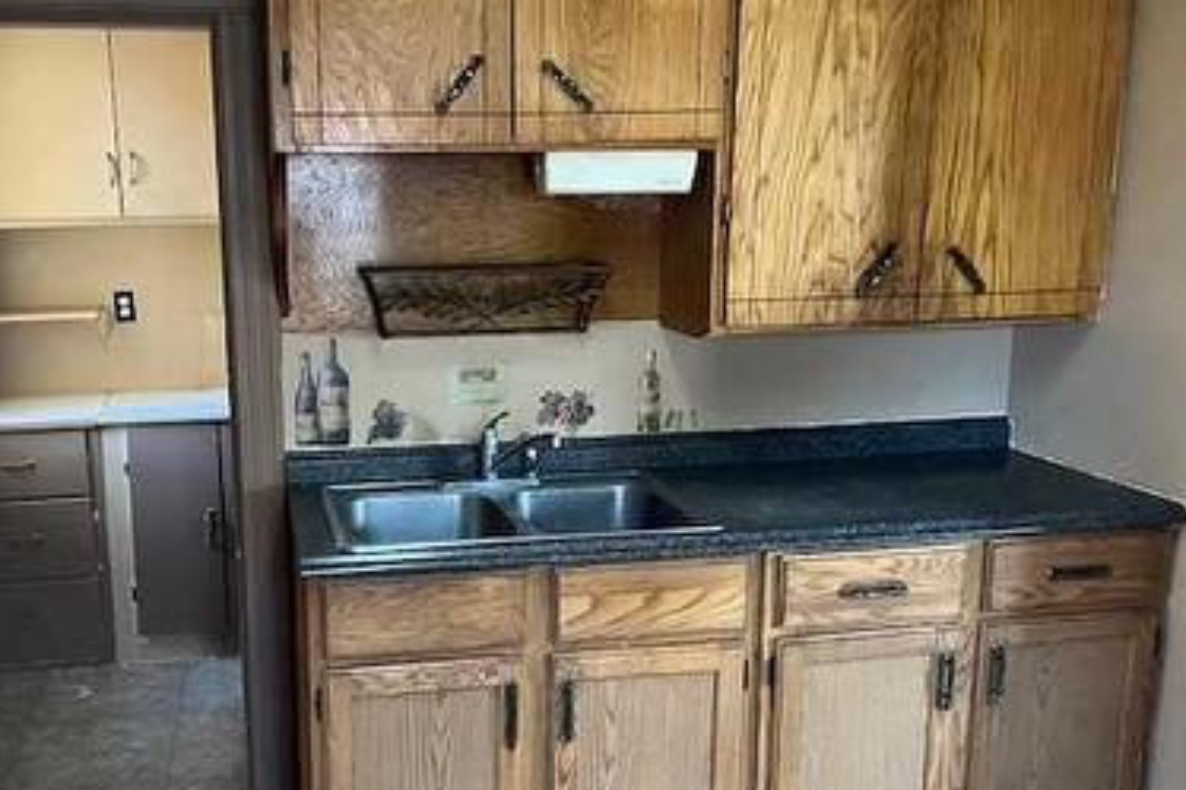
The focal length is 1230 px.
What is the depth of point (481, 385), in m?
2.785
